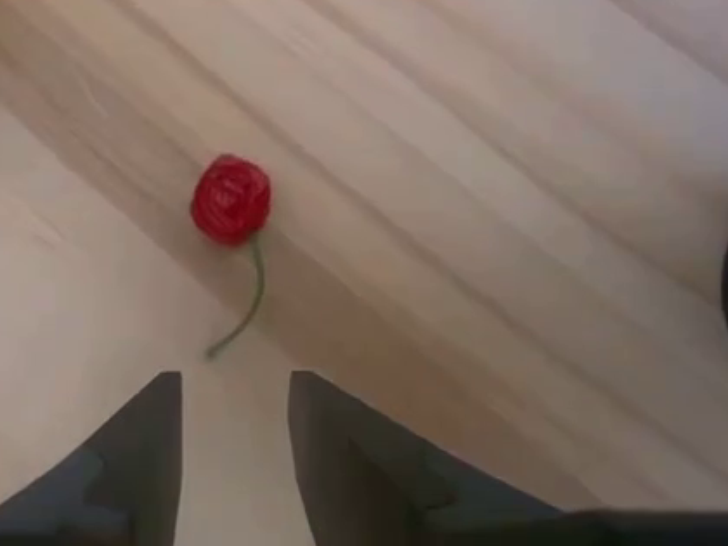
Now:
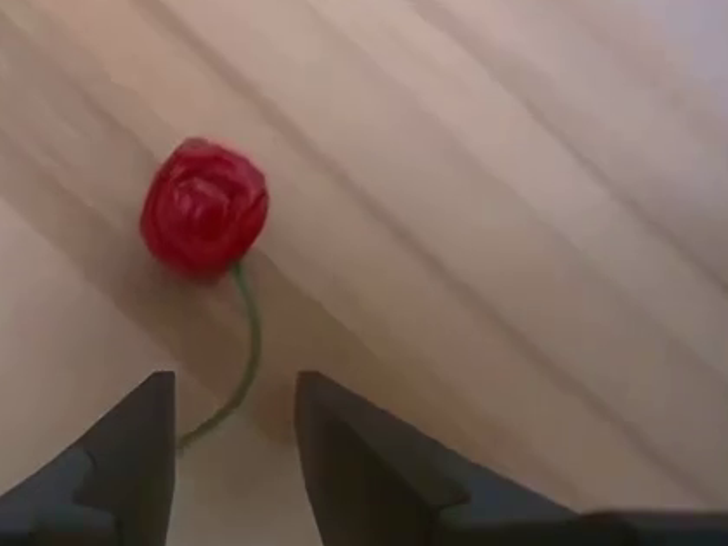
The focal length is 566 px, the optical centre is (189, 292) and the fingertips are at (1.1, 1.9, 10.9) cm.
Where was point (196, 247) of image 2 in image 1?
[226, 223]
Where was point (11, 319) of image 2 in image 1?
[113, 275]
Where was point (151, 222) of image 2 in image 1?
[198, 209]
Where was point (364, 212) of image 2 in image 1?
[345, 198]
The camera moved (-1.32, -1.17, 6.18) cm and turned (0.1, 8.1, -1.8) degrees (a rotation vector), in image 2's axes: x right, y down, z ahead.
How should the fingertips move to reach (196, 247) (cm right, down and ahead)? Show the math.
Same point in image 1: (226, 223)
Lens distortion: small
Corrected for the turn = (226, 223) rotated by (-0.1, -8.1, 1.8) degrees = (148, 224)
Disparity in x = 148 - 196 = -48 px
Pixels from centre = 148 - 189 = -41 px
Depth = (focal length * move right - pixels from centre * move ahead) / disparity = (566 * (-1.32) - (-41) * 6.18) / (-48) = (-747.12 - (-253.38)) / (-48) = -493.74 / (-48) = 10.3 cm
Right of the camera = (x - centre x) * depth / focal length = (196 - 189) * 10.3 / 566 = 0.1 cm
Down from the camera = (y - centre y) * depth / focal length = (247 - 292) * 10.3 / 566 = -0.8 cm
Offset = (right, down, depth) - fingertips = (0.1, -0.8, 10.3) - (1.1, 1.9, 10.9) = (-1.0, -2.7, -0.6) cm
Would closing now pinch that exact spot? no
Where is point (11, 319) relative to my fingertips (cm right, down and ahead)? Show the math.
Same point in image 1: (113, 275)
Lens distortion: small
Corrected for the turn = (113, 275) rotated by (-0.1, -8.1, 1.8) degrees = (30, 272)
Disparity in y = 272 - 319 = -47 px
Pixels from centre = 272 - 292 = -20 px
Depth = (focal length * move down - pixels from centre * move ahead) / disparity = (566 * (-1.17) - (-20) * 6.18) / (-47) = (-662.22 - (-123.6)) / (-47) = -538.62 / (-47) = 11.5 cm
Right of the camera = (x - centre x) * depth / focal length = (11 - 189) * 11.5 / 566 = -3.6 cm
Down from the camera = (y - centre y) * depth / focal length = (319 - 292) * 11.5 / 566 = 0.5 cm
Offset = (right, down, depth) - fingertips = (-3.6, 0.5, 11.5) - (1.1, 1.9, 10.9) = (-4.7, -1.4, 0.6) cm
Would closing now pinch that exact spot? maybe
